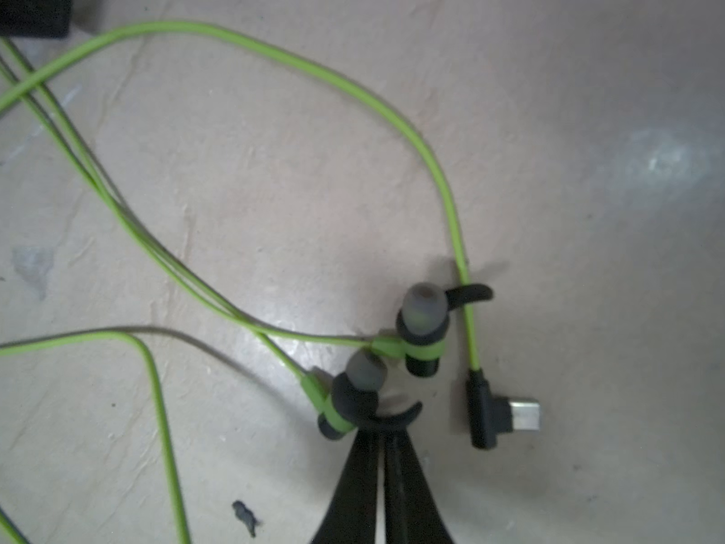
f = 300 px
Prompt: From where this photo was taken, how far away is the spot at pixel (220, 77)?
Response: 3.7 in.

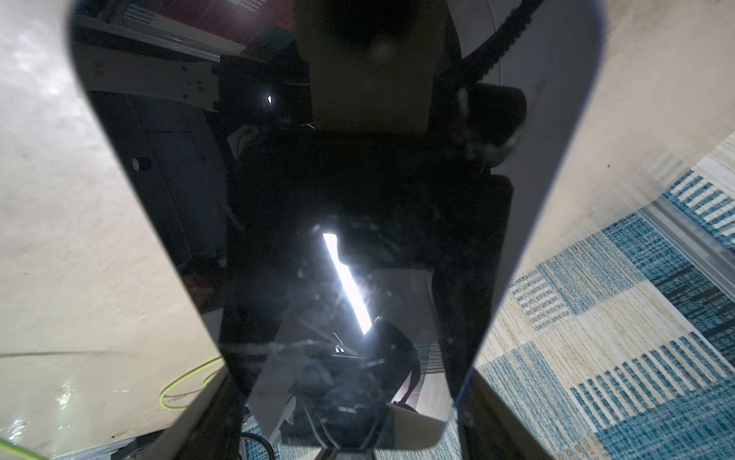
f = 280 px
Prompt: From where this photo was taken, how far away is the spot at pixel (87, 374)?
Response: 5.7 in.

